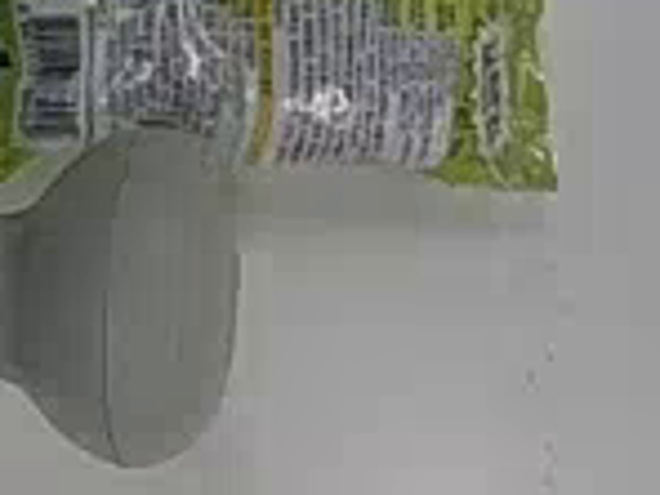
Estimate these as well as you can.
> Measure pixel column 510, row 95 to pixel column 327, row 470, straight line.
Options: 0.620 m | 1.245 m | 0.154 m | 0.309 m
0.154 m
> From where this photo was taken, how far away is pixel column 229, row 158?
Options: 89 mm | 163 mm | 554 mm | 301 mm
301 mm
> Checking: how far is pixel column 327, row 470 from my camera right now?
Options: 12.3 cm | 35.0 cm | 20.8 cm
35.0 cm
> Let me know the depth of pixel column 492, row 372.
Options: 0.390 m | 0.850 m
0.390 m
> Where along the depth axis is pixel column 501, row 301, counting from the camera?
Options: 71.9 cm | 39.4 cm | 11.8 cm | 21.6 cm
39.4 cm
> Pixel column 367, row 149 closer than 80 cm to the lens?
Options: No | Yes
Yes
